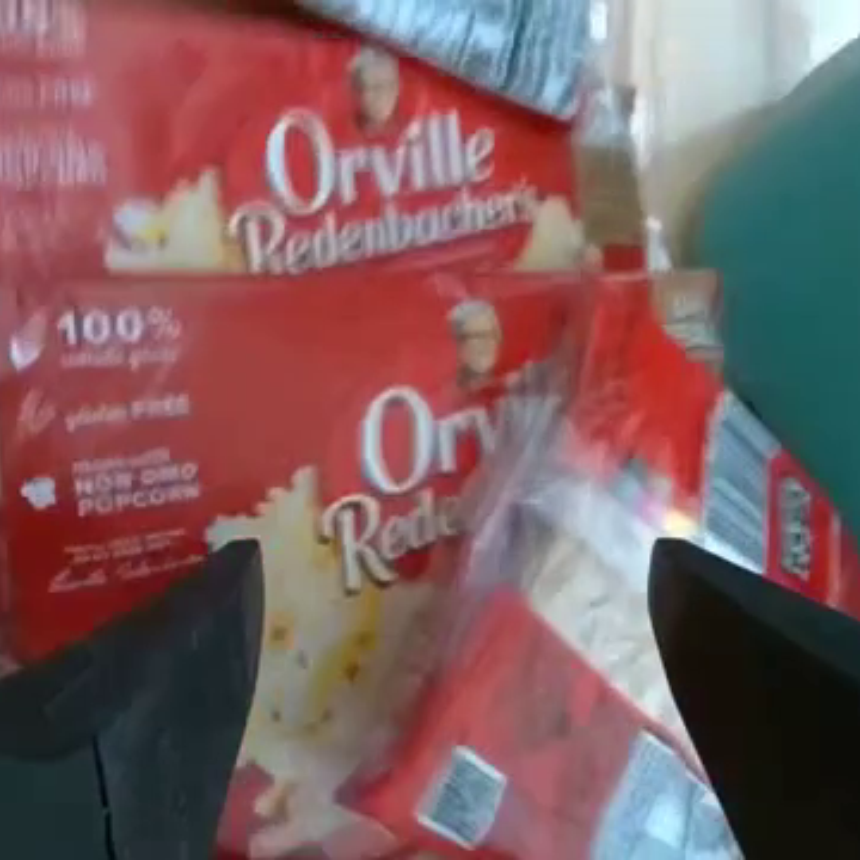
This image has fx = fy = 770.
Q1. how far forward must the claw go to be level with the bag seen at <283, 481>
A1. 0.4 in forward.

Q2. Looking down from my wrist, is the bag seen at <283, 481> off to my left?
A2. Yes

